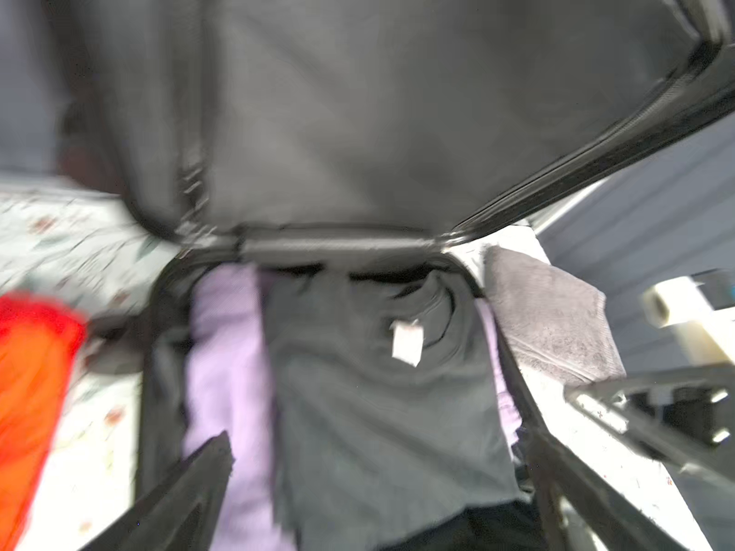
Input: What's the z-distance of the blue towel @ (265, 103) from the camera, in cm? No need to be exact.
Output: no blue towel in this image
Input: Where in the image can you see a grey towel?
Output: (553, 324)
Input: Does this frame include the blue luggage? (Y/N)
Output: N
